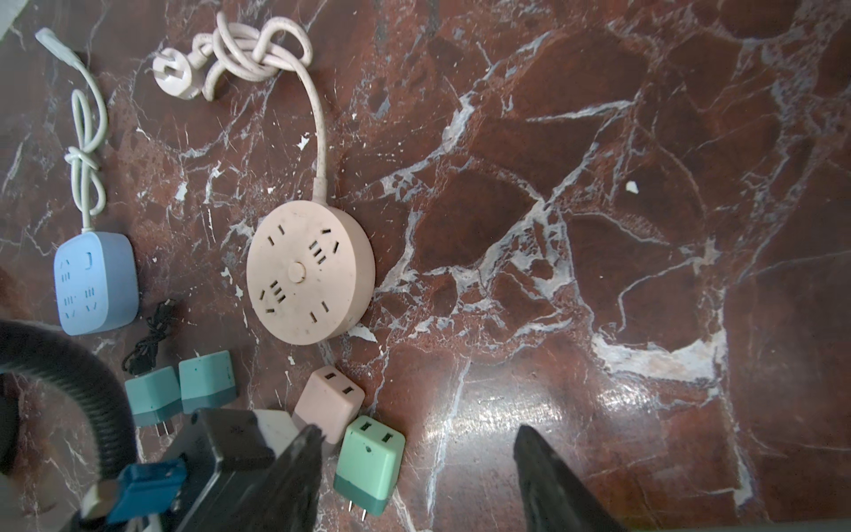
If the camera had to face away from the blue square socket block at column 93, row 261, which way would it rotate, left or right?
right
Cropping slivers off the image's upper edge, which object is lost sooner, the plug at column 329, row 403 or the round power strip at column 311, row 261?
the round power strip
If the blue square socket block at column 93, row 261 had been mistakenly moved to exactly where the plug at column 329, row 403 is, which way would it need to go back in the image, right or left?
left
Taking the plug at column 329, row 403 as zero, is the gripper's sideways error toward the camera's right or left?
right
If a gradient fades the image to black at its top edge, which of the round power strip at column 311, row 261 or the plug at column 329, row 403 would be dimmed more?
the round power strip
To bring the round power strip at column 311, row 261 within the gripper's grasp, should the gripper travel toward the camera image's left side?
yes
